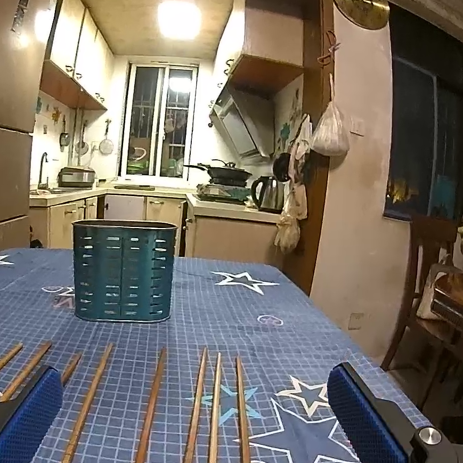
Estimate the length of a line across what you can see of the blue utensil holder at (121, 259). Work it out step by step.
Actual size ≈ 14.5 cm
Opposite edges: (73, 269), (172, 272)
Size in the image = √((172 - 73)² + (272 - 269)²) = 99 px
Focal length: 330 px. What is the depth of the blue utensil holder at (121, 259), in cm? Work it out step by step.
Distance from the camera = focal length · actual size / size in the image = 330 · 14.5 / 99 = 48.3 cm
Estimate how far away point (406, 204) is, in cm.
150.1
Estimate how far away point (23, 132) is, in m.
1.103
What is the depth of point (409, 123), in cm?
137.6
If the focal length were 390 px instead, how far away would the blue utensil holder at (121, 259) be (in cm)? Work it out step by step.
Distance from the camera = focal length · actual size / size in the image = 390 · 14.5 / 99 = 57.1 cm
